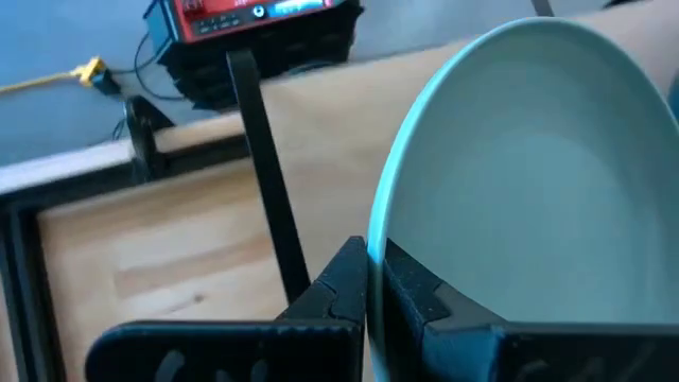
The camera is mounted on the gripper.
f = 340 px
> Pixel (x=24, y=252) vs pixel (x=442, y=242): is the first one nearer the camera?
No.
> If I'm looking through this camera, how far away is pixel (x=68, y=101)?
It's about 112.3 cm away.
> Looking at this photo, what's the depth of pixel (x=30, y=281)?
Approximately 27.5 cm.
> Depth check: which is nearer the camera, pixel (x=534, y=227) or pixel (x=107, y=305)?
The nearer one is pixel (x=534, y=227).
